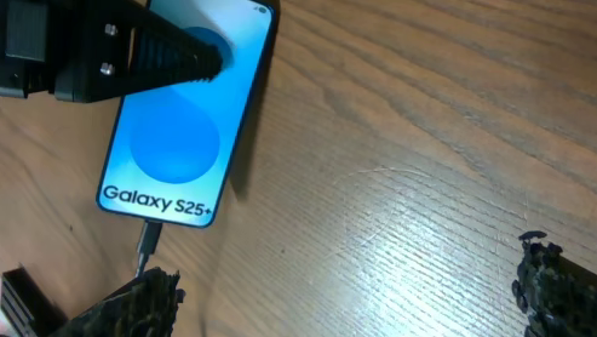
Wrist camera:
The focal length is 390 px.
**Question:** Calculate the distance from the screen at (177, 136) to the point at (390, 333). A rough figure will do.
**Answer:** The Euclidean distance from the screen at (177, 136) to the point at (390, 333) measures 18cm.

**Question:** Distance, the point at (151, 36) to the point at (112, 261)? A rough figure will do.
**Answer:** In the real scene, the point at (151, 36) and the point at (112, 261) are separated by 29cm, point to point.

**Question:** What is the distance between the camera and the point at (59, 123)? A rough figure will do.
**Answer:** The camera's distance to the point at (59, 123) comes out to 46cm.

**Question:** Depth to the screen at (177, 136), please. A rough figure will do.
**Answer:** The range from the camera to the screen at (177, 136) is 26cm.

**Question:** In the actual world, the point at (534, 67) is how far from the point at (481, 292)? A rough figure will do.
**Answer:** The distance separating the point at (534, 67) and the point at (481, 292) is roughly 11cm.

